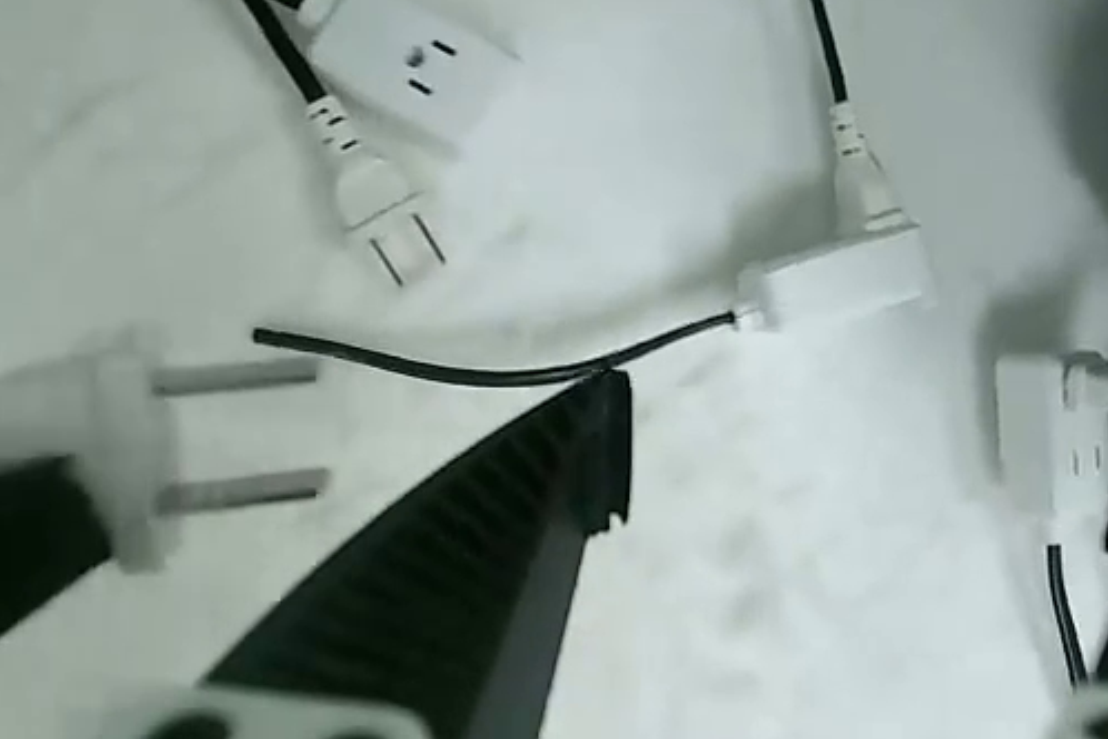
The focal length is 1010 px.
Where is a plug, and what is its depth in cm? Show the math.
Position in the image: (401, 58)
Edges: (298, 11), (490, 100)
Size in pixels = √((490 - 298)² + (100 - 11)²) = 212 px
Actual size ≈ 5.2 cm
Depth = focal length · actual size / size in pixels = 1010 · 5.2 / 212 = 24.8 cm
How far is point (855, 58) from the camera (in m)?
0.310
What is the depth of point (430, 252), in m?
0.269
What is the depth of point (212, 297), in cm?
26.7
